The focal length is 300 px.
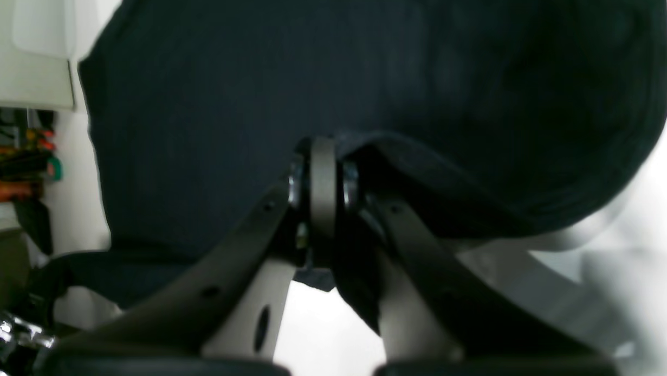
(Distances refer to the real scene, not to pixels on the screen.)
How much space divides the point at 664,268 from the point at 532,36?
0.383ft

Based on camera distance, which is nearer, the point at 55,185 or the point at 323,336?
the point at 323,336

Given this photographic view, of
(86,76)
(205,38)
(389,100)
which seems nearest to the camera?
(389,100)

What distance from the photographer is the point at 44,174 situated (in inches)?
28.36

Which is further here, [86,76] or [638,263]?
[86,76]

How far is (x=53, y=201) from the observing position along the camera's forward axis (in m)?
0.735

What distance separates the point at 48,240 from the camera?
2.545ft

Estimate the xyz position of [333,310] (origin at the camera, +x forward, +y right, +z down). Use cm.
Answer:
(23.0, 0.0, 9.5)

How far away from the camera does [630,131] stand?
0.121m

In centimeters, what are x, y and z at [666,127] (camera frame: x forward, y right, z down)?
(12.3, 14.0, -2.5)

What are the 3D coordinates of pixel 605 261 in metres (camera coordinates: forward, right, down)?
(0.137, 0.126, 0.034)

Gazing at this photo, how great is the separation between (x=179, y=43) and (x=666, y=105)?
1.346 feet

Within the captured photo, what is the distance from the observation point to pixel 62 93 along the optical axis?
22.49 inches

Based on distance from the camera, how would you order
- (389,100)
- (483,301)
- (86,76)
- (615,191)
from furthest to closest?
(86,76), (389,100), (615,191), (483,301)

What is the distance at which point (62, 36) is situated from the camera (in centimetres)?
56.3

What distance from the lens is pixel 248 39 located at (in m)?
0.266

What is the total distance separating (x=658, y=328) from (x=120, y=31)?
629 millimetres

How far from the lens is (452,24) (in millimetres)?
157

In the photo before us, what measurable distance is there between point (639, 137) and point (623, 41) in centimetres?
4.0

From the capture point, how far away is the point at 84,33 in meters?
0.539

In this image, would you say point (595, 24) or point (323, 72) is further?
point (323, 72)

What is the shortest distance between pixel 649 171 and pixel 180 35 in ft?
1.366

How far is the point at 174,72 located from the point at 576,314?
0.418m
